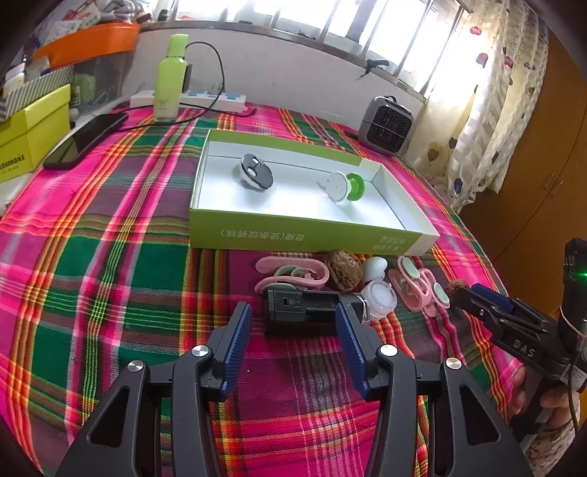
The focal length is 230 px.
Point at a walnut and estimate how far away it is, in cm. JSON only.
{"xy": [345, 269], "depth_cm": 15.1}
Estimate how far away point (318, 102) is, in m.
0.56
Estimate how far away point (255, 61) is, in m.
0.44
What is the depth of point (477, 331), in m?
0.18
